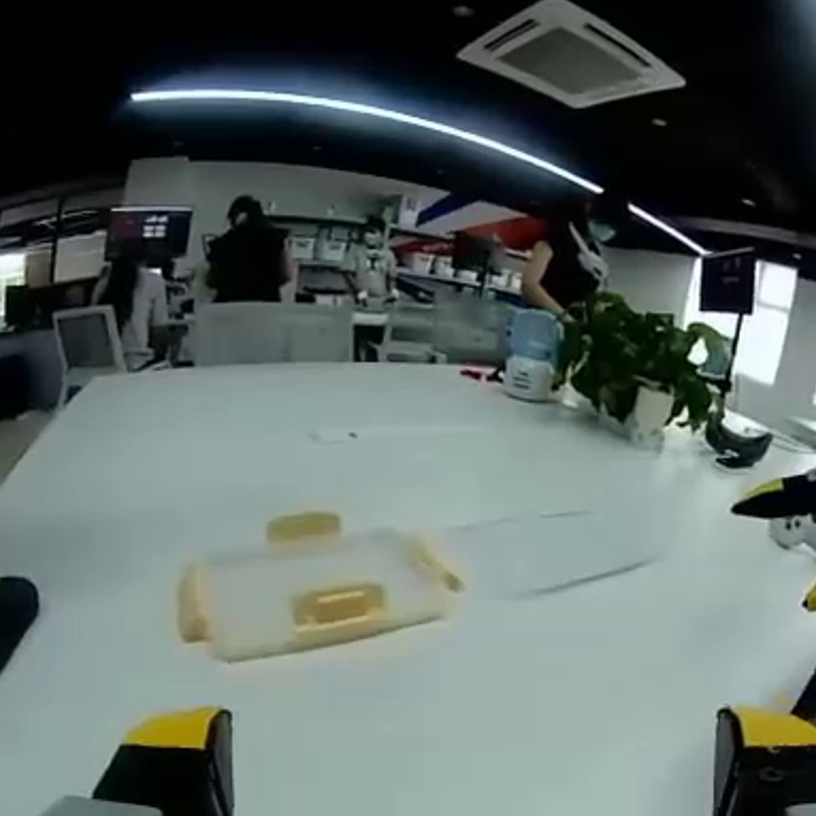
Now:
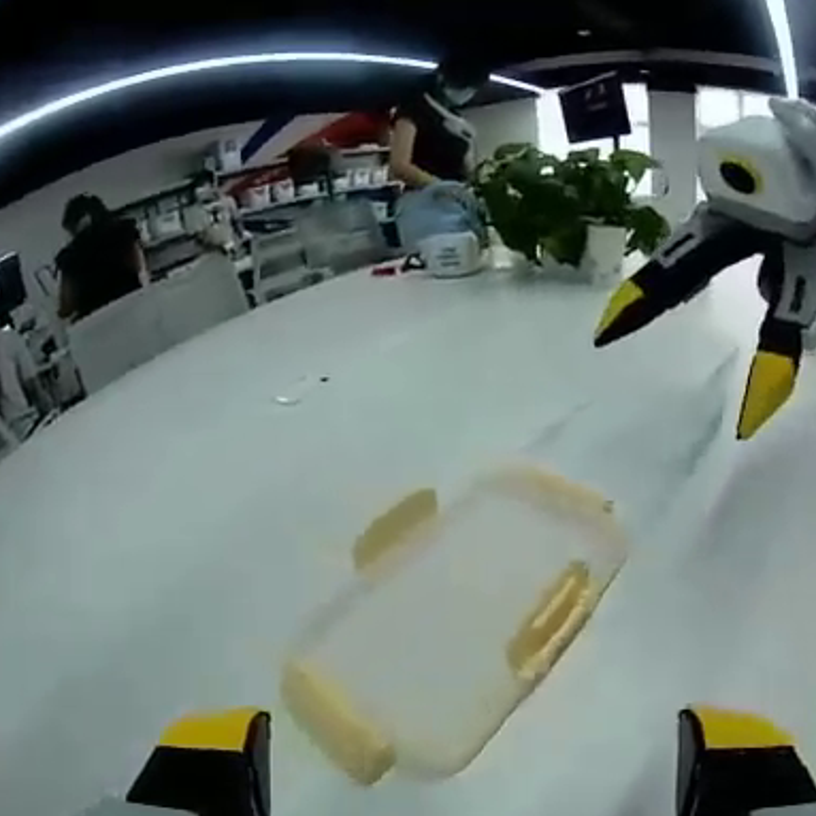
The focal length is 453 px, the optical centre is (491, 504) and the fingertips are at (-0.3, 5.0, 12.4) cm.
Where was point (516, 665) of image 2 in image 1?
[297, 621]
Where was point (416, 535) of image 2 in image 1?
[316, 541]
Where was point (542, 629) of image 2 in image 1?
[323, 606]
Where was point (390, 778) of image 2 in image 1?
[198, 645]
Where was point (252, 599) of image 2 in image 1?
[201, 534]
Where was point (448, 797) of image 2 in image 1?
[215, 670]
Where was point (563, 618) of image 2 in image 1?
[348, 614]
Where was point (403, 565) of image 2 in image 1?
[297, 555]
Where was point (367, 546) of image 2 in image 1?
[277, 530]
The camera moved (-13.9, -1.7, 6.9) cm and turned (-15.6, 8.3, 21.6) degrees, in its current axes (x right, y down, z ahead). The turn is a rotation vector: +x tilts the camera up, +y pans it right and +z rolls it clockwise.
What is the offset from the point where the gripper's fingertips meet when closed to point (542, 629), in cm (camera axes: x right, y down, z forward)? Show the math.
In image 1: (323, 606)
Lens distortion: small
Corrected for the turn = (323, 606) rotated by (15.6, -8.3, -21.6) degrees = (283, 554)
Disparity in x = 283 - 542 = -259 px
Pixels from centre = 283 - 491 = -208 px
Depth = (focal length × move right - pixels from centre × move ahead) / disparity = (453 × (-13.9) - (-208) × 6.9) / (-259) = (-6296.7 - (-1435.2)) / (-259) = -4861.5 / (-259) = 18.8 cm
Right of the camera = (x - centre x) × depth / focal length = (542 - 491) × 18.8 / 453 = 2.1 cm
Down from the camera = (y - centre y) × depth / focal length = (629 - 504) × 18.8 / 453 = 5.2 cm
Offset = (right, down, depth) - fingertips = (2.1, 5.2, 18.8) - (-0.3, 5.0, 12.4) = (2.4, 0.2, 6.4) cm
Between the fingers? no
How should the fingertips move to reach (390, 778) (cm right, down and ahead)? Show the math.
In image 1: (198, 645)
Lens distortion: too large to triangulate
Estimated depth ≈ 15.6 cm
Right of the camera ≈ -4.1 cm
Down from the camera ≈ 11.1 cm
Offset = (right, down, depth) - fingertips = (-4.1, 11.1, 15.6) - (-0.3, 5.0, 12.4) = (-3.8, 6.1, 3.2) cm
Between the fingers? no
